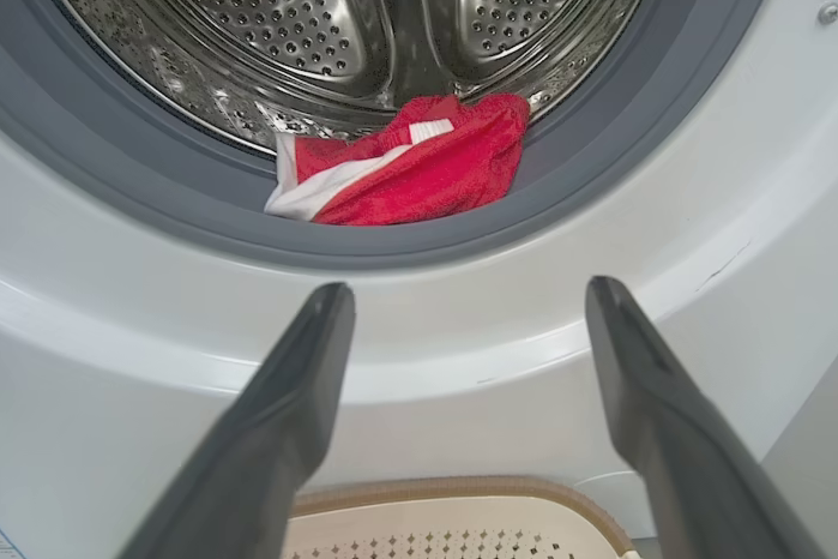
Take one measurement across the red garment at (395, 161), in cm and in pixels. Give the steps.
True span ≈ 12.1 cm
Opposite edges: (277, 175), (521, 148)
Span in the image = √((521 - 277)² + (175 - 148)²) = 245 px
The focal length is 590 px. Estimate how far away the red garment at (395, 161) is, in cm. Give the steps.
Depth = focal length × true span / span in the image = 590 × 12.1 / 245 = 29.1 cm
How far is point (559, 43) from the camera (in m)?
0.581
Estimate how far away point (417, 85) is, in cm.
59.5
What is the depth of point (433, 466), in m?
0.366
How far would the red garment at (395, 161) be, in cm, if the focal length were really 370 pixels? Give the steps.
Depth = focal length × true span / span in the image = 370 × 12.1 / 245 = 18.3 cm
